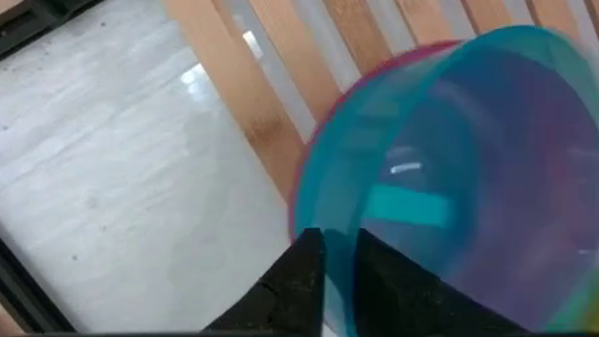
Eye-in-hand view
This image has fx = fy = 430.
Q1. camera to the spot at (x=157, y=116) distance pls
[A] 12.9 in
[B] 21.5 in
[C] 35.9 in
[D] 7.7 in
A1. [A] 12.9 in

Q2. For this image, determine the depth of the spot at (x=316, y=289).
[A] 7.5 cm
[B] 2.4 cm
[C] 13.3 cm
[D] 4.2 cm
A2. [A] 7.5 cm

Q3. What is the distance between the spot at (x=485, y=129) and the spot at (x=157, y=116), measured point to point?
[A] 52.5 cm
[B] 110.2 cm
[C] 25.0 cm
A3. [C] 25.0 cm

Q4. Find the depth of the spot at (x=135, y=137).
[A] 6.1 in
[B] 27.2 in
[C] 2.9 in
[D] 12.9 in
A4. [D] 12.9 in

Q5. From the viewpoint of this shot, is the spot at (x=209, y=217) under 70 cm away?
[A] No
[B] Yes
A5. [B] Yes

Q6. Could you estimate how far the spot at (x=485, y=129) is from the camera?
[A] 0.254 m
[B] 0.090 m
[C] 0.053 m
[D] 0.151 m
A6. [D] 0.151 m

